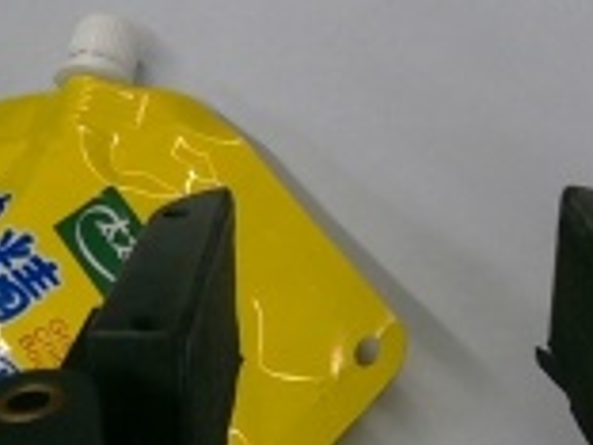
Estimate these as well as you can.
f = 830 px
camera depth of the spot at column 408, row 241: 21.1 centimetres
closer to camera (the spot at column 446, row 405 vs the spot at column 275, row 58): The spot at column 446, row 405
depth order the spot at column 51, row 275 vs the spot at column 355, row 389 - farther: The spot at column 51, row 275
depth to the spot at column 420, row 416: 19.2 centimetres
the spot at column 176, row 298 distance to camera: 7.7 centimetres
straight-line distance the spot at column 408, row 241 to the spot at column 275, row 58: 7.2 centimetres
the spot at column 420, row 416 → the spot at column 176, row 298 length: 12.8 centimetres
